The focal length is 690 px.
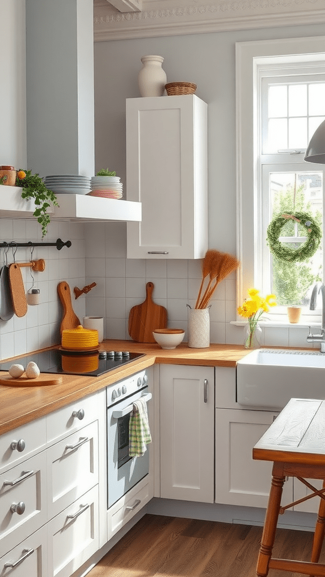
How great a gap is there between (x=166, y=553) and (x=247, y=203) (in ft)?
6.35

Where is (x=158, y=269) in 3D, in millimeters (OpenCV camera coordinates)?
(-26, -118, 4156)

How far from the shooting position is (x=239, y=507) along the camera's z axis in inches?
145

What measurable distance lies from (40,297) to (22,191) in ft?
3.95

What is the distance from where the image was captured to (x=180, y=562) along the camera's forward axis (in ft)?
10.5

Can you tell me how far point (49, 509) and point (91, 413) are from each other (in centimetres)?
47

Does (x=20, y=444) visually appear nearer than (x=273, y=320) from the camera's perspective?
Yes

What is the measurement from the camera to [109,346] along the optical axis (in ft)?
13.0

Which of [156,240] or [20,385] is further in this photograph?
[156,240]

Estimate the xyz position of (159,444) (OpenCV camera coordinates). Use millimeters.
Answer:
(-16, 829, 3646)

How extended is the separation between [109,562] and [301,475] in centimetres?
151

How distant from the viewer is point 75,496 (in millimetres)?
2770

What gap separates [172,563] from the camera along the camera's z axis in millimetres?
3182

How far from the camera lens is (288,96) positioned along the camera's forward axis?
4.00 metres

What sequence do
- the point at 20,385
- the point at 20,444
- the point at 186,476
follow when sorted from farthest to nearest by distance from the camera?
the point at 186,476 > the point at 20,385 > the point at 20,444

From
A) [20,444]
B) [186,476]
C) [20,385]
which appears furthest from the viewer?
[186,476]

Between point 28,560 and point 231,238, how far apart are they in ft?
7.22

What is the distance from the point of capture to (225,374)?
138 inches

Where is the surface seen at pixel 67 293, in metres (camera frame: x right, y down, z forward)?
(-0.55, 0.03, 4.02)

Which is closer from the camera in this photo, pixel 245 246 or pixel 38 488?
pixel 38 488

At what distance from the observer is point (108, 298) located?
4.29 m

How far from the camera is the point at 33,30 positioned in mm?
3268

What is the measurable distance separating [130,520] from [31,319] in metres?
1.16
